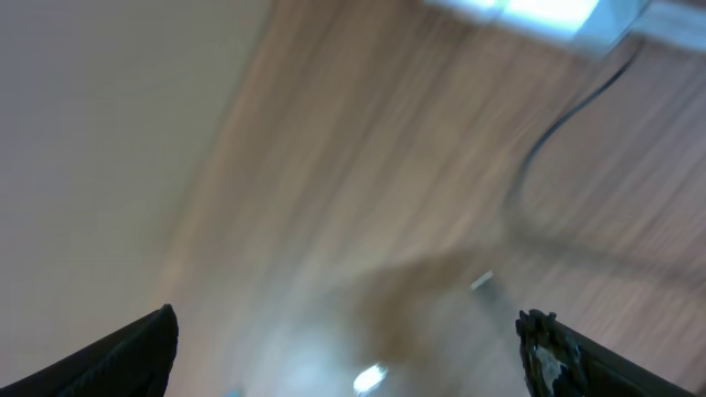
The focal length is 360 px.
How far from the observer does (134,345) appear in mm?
76

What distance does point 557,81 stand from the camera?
1.110 feet

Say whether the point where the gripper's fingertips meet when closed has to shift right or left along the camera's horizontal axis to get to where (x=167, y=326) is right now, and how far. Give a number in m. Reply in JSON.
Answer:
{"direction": "left", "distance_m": 0.046}

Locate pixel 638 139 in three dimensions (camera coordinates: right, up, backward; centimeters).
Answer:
(25.0, 5.1, -30.7)

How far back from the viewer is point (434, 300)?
0.387 meters

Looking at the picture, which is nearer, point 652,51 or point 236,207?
point 652,51

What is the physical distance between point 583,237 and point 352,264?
0.794ft

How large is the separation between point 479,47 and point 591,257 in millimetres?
233

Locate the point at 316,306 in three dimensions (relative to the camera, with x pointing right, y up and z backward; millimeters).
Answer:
(-43, -139, -460)

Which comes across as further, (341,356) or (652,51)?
(341,356)

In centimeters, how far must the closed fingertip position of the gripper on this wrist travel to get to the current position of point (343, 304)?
35.9

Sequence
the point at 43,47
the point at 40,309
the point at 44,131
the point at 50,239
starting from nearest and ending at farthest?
the point at 43,47, the point at 44,131, the point at 50,239, the point at 40,309

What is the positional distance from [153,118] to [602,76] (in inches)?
19.71

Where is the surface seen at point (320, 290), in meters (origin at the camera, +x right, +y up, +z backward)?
(-0.037, -0.119, -0.457)

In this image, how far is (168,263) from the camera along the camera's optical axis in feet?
1.976

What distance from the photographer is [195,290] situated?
22.50 inches

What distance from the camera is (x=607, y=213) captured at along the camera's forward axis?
315 millimetres

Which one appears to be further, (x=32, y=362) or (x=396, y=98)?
(x=32, y=362)

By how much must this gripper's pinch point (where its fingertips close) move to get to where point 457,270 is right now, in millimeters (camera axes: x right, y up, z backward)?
(114, -42, -281)

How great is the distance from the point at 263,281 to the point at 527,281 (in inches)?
13.27

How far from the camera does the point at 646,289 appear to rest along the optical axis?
0.987ft

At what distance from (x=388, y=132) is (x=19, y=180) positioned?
0.406m

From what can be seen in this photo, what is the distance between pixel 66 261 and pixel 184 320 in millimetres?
194

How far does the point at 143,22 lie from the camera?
393mm

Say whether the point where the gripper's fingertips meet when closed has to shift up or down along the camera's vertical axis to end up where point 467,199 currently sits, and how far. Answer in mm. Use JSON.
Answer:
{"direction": "up", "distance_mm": 34}

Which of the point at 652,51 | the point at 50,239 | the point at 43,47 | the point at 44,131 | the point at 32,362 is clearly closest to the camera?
the point at 652,51

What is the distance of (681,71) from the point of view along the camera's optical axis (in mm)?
295
